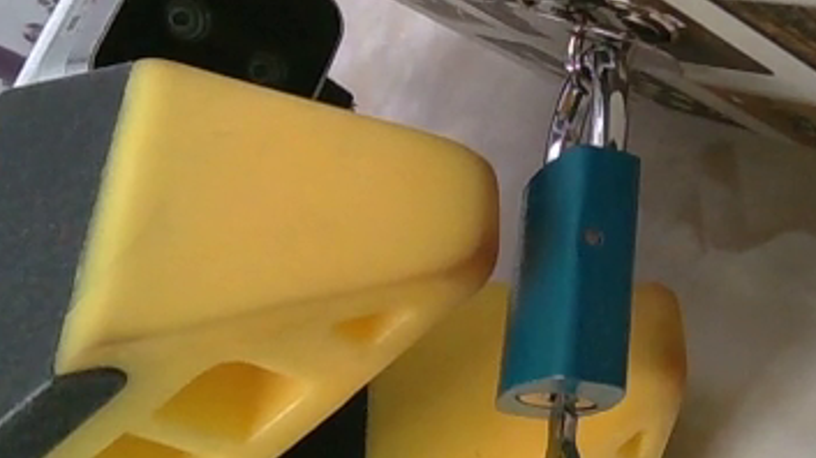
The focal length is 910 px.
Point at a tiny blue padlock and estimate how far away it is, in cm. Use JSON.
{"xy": [567, 345], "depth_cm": 8.6}
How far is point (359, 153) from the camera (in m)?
0.09
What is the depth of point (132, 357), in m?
0.07
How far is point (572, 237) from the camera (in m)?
0.09
